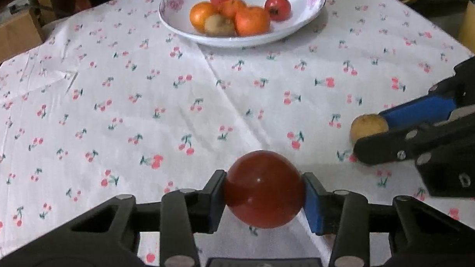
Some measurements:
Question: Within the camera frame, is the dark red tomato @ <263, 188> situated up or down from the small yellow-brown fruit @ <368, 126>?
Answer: down

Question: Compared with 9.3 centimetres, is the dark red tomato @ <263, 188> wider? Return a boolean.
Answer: false

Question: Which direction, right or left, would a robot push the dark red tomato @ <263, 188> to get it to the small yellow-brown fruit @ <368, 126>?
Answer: right

